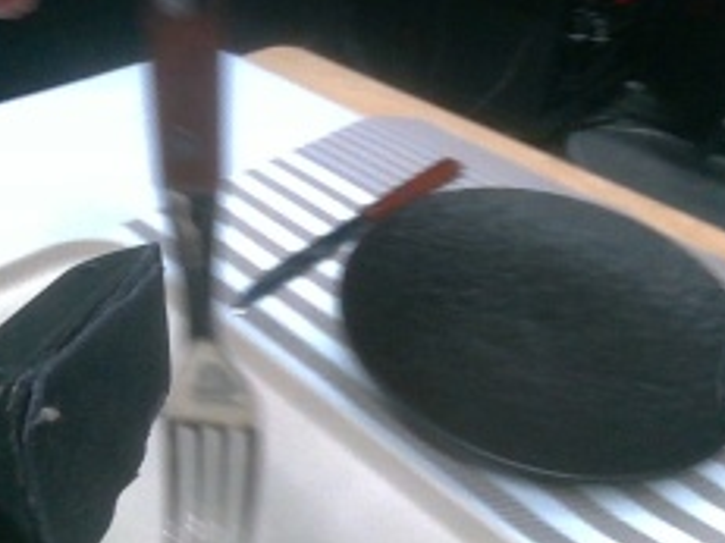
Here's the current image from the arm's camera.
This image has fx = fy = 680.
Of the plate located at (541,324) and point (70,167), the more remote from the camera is point (70,167).
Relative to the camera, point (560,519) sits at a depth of 272 millimeters.
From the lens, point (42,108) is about 518 millimeters away.
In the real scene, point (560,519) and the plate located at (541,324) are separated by 106 millimeters, point to point.
